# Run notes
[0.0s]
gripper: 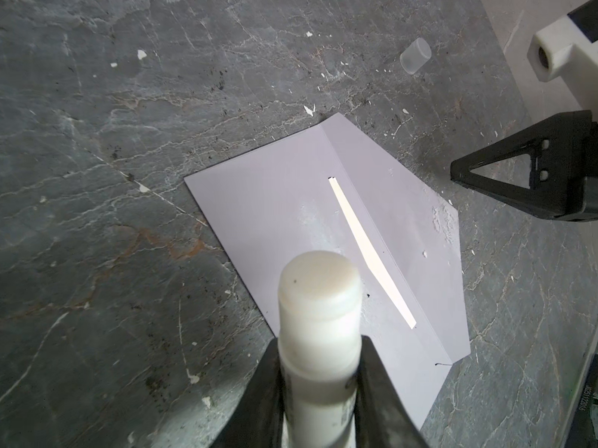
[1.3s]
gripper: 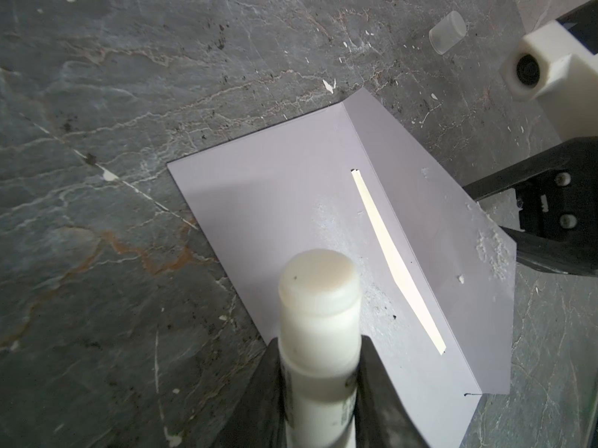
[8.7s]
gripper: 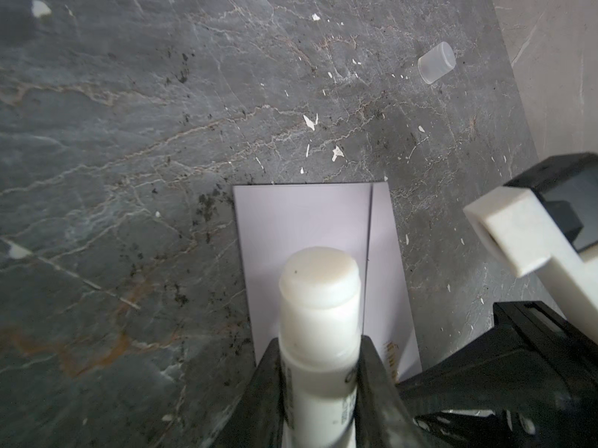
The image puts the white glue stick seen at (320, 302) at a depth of 63 mm.
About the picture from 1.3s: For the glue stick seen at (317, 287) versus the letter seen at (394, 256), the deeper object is the letter.
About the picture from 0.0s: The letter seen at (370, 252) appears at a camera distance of 195 mm.
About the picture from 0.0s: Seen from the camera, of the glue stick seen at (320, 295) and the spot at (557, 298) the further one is the spot at (557, 298).
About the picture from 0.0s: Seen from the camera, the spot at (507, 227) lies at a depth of 303 mm.
